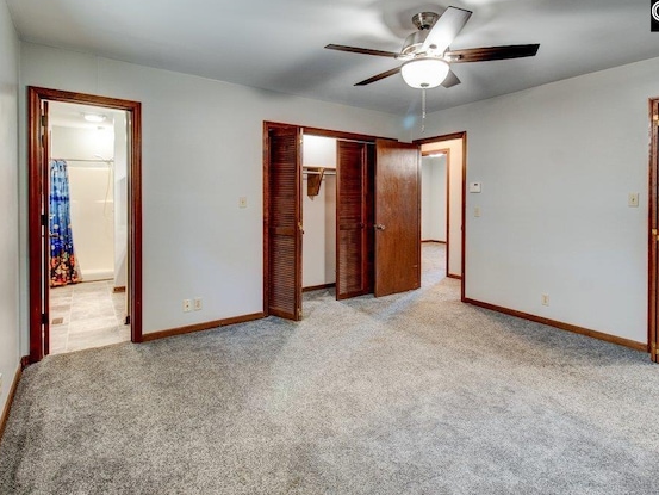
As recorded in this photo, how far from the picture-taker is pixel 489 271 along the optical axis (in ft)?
15.1

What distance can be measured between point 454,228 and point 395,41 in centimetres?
424

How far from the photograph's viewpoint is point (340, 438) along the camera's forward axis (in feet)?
6.90

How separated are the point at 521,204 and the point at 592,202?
28.3 inches

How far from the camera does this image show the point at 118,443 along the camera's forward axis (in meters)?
2.09

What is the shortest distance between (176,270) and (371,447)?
254cm

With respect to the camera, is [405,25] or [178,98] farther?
[178,98]

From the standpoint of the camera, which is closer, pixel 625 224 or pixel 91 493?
pixel 91 493

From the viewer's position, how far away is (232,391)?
2.64m

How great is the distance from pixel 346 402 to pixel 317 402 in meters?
0.18

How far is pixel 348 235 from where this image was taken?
532cm

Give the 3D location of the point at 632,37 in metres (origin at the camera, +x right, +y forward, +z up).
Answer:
(2.15, 2.78, 1.49)

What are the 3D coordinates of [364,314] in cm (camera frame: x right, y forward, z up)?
(39, 446, -75)

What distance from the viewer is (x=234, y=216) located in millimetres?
4089

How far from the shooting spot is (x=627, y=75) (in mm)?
3304

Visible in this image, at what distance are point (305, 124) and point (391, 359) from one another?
279 cm

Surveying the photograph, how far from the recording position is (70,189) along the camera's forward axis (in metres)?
6.35

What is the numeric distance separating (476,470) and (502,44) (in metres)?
2.89

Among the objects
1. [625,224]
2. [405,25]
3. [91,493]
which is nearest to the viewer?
[91,493]

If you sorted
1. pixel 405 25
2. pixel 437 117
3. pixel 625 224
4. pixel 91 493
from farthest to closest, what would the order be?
1. pixel 437 117
2. pixel 625 224
3. pixel 405 25
4. pixel 91 493

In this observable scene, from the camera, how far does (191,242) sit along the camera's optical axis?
3.85 metres

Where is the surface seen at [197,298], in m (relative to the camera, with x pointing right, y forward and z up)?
(-1.28, 3.91, -0.50)

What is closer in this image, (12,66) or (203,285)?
(12,66)
